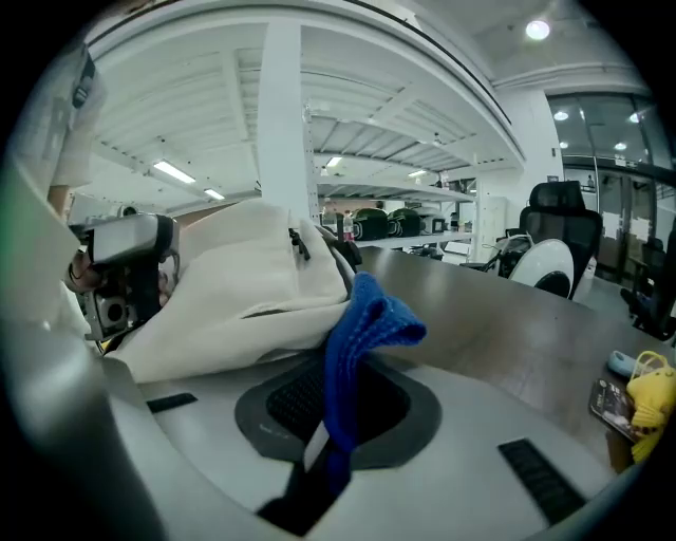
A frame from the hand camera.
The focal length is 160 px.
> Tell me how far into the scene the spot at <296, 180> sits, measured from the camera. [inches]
The depth is 26.7 inches.
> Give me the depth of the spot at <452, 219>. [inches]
Its depth is about 68.7 inches.
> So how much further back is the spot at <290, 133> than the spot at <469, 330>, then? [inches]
Looks like 17.5 inches.
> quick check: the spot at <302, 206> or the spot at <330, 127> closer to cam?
The spot at <302, 206> is closest.
